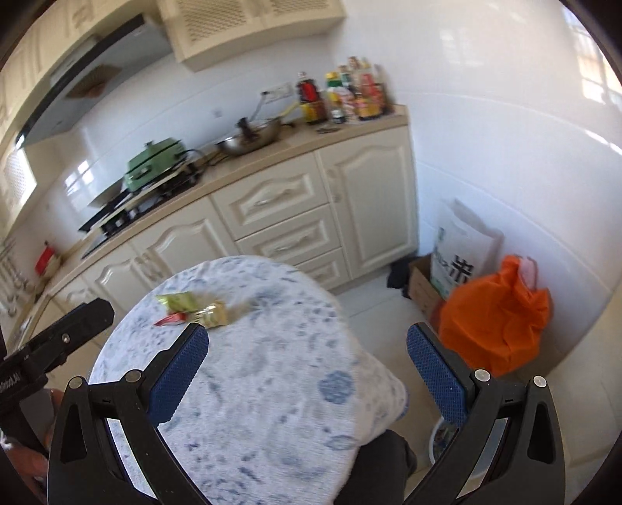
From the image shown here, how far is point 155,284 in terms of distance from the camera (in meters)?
0.896

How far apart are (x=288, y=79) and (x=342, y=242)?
3.027 feet

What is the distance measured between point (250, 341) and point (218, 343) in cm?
5.6

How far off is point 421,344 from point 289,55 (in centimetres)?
141.1

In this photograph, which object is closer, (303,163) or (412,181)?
(303,163)

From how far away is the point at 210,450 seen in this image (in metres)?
0.191

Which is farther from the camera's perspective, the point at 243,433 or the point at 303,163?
the point at 303,163

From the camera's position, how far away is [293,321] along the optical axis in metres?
0.313

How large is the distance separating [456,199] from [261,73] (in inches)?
43.70

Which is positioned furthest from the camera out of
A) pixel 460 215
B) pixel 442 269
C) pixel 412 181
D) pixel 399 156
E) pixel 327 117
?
pixel 327 117

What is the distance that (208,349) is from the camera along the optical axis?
0.314 meters

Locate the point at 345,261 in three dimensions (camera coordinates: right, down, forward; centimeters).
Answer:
(18.1, 2.7, 108.7)

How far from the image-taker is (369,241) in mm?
1063

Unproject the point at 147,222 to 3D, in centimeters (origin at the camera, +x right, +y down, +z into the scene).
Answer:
(-58.4, -12.2, 74.5)

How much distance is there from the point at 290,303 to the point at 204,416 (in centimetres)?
20.0

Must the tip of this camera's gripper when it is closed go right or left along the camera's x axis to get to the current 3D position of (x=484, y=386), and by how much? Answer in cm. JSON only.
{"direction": "right", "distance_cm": 5.9}

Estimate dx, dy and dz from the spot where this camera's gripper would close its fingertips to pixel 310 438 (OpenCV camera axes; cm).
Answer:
(0.4, 14.5, 5.7)

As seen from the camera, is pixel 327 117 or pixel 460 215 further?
pixel 327 117

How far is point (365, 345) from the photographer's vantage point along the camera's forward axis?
96.3 centimetres

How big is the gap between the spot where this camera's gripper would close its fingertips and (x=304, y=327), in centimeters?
18.0

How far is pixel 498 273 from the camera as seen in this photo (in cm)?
50.0

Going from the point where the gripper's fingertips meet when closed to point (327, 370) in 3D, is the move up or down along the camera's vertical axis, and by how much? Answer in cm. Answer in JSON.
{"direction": "down", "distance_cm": 9.1}

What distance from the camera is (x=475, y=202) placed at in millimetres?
630

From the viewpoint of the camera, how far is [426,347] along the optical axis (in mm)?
86

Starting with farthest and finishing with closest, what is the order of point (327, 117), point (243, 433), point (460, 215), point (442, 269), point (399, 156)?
point (327, 117), point (399, 156), point (442, 269), point (460, 215), point (243, 433)

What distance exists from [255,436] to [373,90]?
1045 millimetres

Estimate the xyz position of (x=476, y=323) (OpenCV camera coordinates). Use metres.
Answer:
(0.463, 0.184, 0.508)
